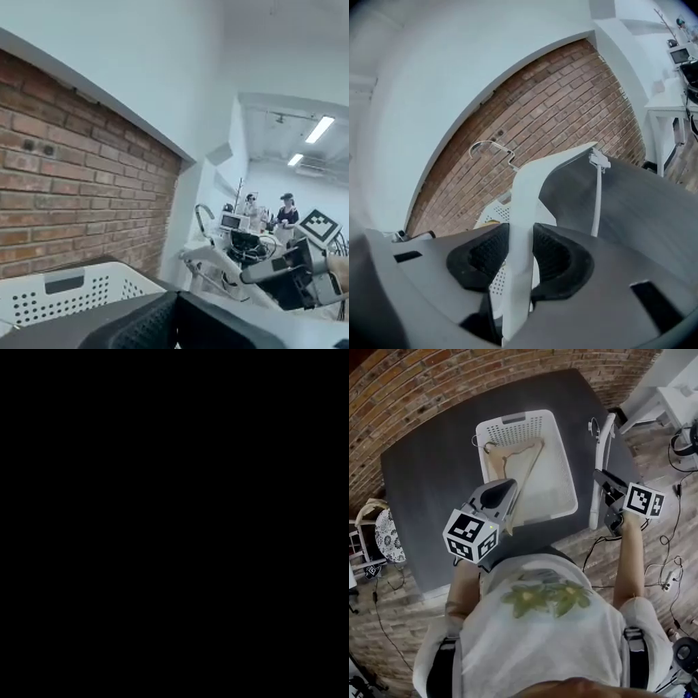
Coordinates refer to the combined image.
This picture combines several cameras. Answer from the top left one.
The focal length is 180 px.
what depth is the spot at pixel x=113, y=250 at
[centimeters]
88.2cm from the camera.
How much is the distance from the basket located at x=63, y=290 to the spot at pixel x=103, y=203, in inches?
That's roughly 22.3in.
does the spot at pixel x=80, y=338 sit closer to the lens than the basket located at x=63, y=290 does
yep
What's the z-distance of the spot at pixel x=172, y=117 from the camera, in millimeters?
Close to 1011mm.
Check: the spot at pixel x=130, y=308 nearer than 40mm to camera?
nope
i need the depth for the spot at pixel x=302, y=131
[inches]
About 141.0in from the camera.
